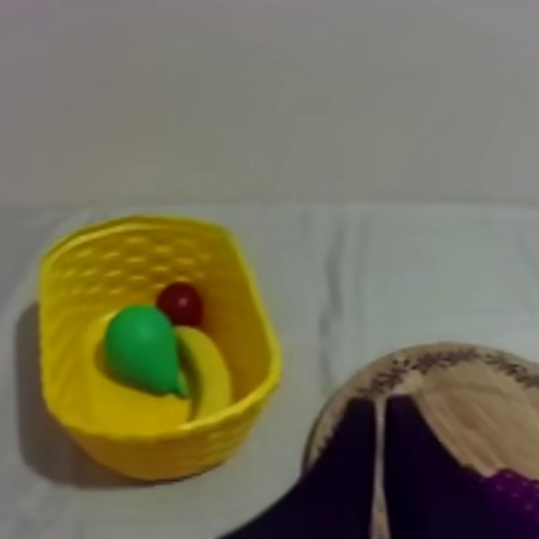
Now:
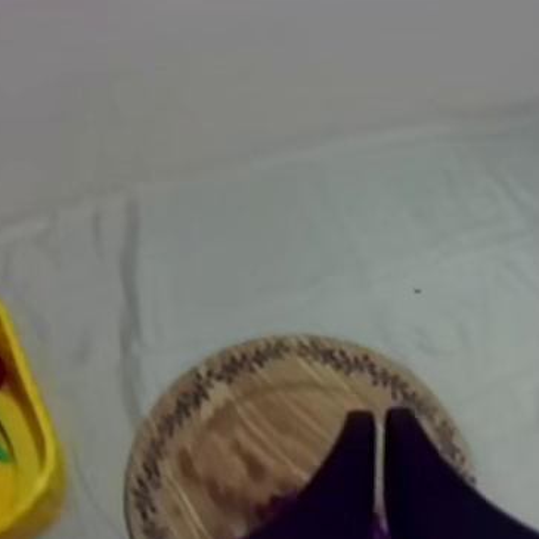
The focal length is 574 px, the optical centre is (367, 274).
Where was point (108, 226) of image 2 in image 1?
[315, 229]
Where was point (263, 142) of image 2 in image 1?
[465, 193]
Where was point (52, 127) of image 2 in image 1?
[298, 121]
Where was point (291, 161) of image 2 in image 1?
[483, 217]
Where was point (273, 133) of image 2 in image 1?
[475, 188]
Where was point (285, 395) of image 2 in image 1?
[468, 398]
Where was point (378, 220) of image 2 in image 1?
out of view
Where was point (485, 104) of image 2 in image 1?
out of view
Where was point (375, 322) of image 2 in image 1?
out of view
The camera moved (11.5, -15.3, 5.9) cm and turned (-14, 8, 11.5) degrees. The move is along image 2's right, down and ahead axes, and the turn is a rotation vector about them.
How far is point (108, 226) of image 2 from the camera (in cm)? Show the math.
In image 1: (315, 229)
Lens distortion: too large to triangulate
Estimated depth ≈ 64.1 cm
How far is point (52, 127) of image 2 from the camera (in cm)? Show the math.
In image 1: (298, 121)
Lens distortion: too large to triangulate
Estimated depth ≈ 53.3 cm
